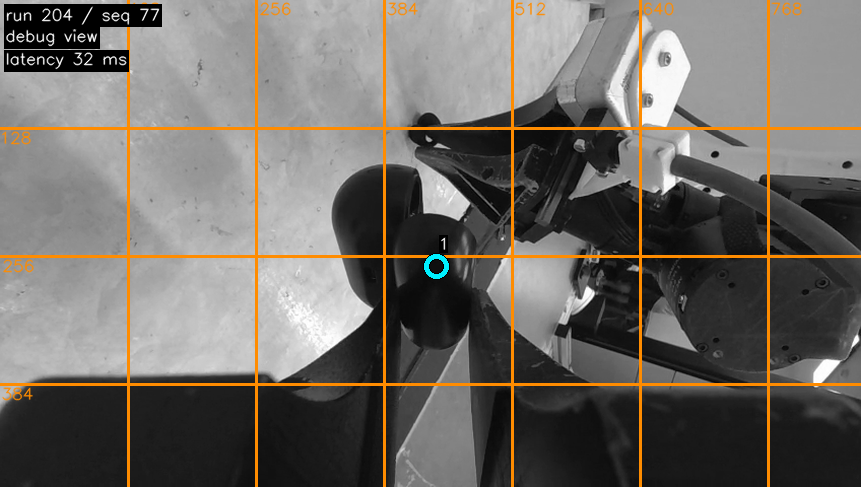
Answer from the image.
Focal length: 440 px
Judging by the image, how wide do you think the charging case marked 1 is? ~0.8 inches
